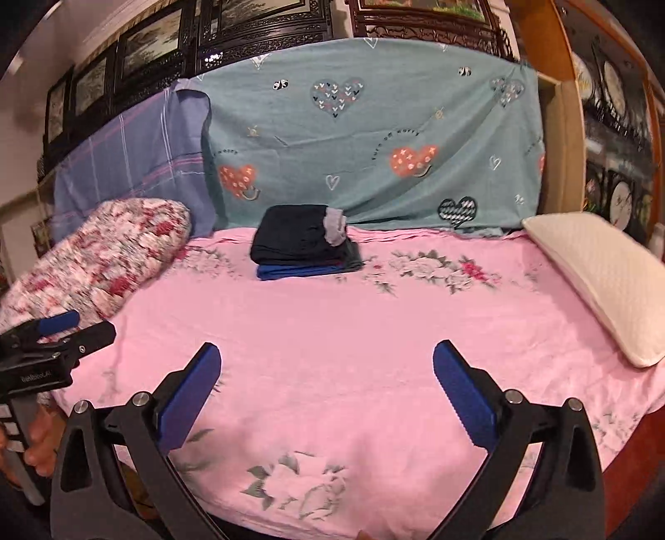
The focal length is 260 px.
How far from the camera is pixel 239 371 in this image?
356 millimetres

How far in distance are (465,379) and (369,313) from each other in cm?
40.3

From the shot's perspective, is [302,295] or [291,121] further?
[291,121]

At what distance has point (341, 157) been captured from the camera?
74.7cm

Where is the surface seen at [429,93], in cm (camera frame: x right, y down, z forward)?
(31.5, -55.5, 61.3)

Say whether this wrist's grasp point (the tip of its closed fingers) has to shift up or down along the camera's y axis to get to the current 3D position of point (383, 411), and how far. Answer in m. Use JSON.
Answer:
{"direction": "down", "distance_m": 0.139}

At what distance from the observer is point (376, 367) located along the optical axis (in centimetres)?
35.4

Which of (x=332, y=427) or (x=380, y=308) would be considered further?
(x=380, y=308)

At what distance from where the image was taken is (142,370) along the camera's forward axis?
1.129 feet

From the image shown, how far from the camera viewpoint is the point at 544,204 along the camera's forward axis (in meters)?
0.696

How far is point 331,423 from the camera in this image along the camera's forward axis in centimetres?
27.0

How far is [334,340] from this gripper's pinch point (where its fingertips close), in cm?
29.8

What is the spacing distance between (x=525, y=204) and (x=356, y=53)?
30.28 inches

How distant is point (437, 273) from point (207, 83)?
969 mm

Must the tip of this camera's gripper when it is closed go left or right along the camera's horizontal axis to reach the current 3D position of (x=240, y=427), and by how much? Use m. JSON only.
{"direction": "left", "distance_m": 0.111}

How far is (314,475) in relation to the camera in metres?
0.202

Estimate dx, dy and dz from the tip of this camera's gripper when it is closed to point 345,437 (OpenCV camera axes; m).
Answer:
(0.018, 0.154, 0.121)

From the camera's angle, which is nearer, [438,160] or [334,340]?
[334,340]

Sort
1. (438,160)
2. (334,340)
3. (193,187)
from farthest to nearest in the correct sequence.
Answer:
(193,187), (438,160), (334,340)

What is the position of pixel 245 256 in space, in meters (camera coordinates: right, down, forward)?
(-0.248, -0.046, 0.738)

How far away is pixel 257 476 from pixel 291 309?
33.9 centimetres

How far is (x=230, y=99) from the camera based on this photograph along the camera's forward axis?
2.225ft

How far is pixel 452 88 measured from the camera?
0.588m

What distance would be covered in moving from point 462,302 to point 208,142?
36.14 inches

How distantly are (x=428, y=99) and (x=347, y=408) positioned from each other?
834 millimetres

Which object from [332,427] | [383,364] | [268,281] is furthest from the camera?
[268,281]

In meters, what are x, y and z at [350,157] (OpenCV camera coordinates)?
(0.067, -0.355, 0.743)
